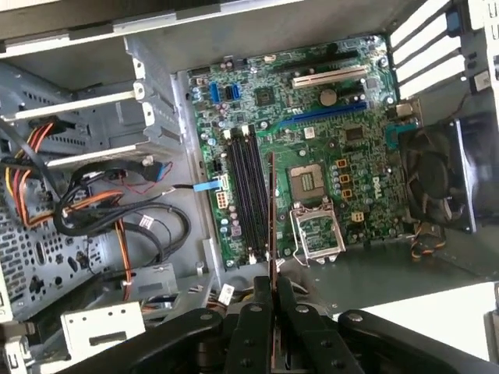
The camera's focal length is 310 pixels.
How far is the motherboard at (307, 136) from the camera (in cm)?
36.7
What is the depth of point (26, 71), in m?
0.282
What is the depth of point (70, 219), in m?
0.321
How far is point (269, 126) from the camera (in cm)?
36.9
